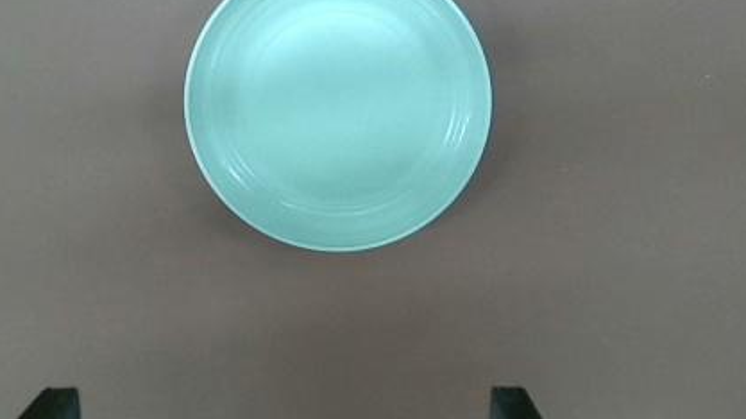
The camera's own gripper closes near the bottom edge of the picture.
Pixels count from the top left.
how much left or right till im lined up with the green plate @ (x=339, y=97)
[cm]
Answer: 1.5 cm right
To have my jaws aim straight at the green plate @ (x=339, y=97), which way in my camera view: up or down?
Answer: up
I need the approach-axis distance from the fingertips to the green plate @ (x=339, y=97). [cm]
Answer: approx. 30.8 cm
